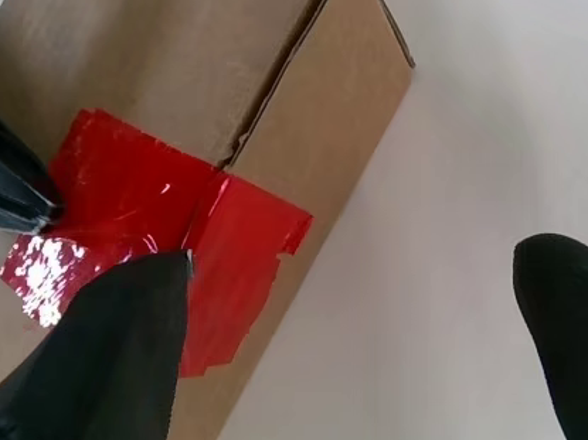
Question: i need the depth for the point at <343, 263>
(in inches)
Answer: 6.3

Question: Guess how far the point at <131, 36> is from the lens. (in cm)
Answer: 13.7

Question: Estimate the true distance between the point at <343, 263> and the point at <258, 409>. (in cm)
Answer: 5.0

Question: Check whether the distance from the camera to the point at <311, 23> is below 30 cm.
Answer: yep

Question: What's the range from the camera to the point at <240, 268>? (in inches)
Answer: 5.3

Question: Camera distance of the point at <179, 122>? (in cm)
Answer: 12.6

